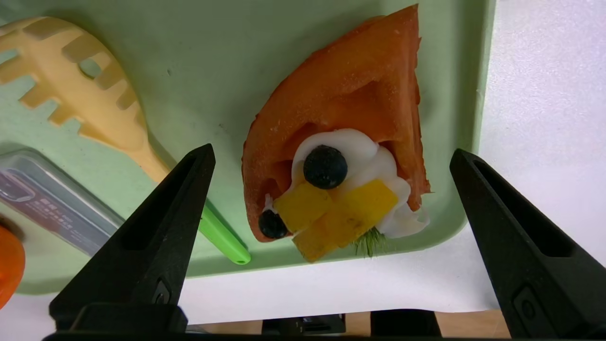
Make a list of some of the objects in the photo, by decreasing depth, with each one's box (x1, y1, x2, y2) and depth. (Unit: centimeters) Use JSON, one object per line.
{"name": "clear plastic case", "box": [0, 149, 124, 256], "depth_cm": 15.5}
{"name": "green tray", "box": [0, 0, 494, 295], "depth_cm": 12.2}
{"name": "yellow pasta server", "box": [0, 17, 250, 264], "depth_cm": 12.2}

